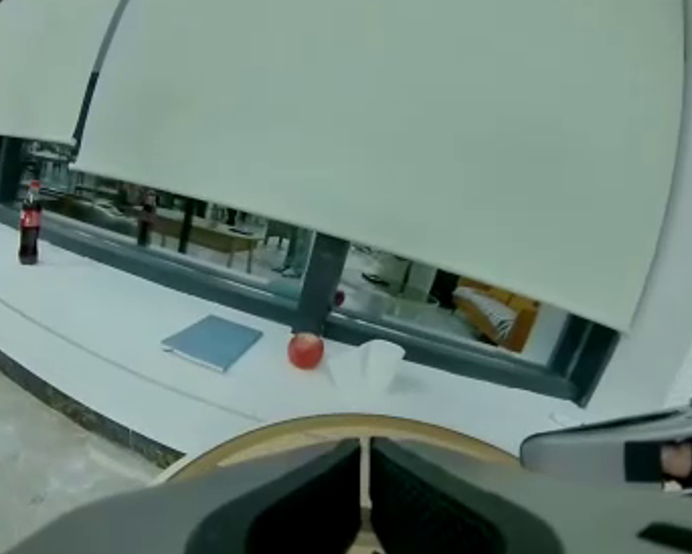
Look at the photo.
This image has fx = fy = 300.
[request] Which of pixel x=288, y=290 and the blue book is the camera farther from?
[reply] pixel x=288, y=290
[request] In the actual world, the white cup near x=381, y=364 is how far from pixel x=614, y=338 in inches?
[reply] approximately 30.1 in
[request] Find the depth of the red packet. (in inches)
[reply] I'd need a view that shows the red packet, and this one doesn't.
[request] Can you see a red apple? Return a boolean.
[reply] true
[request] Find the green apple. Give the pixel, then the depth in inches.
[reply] There isn't a green apple in this view.
